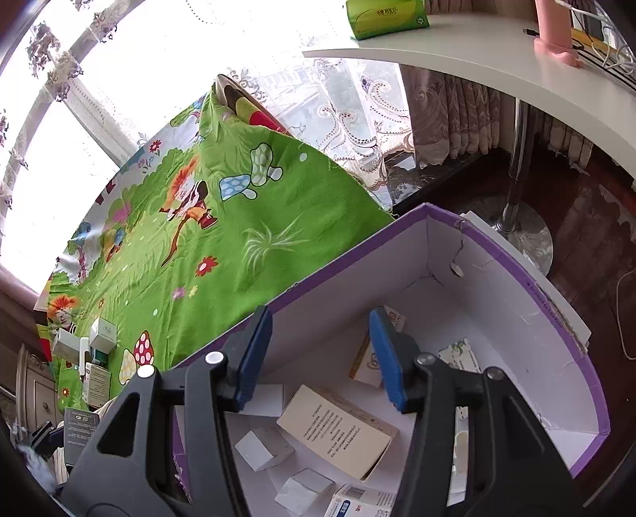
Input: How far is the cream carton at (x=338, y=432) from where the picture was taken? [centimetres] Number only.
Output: 16.1
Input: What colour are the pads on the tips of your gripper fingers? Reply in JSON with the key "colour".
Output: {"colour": "blue"}
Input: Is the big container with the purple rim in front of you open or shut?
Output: The container with the purple rim is open.
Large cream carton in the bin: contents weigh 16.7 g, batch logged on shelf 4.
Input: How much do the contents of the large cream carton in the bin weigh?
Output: The contents of the large cream carton weigh 16.7 g.
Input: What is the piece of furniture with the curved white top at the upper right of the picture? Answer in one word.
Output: Table
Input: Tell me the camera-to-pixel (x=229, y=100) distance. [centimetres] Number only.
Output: 29.8
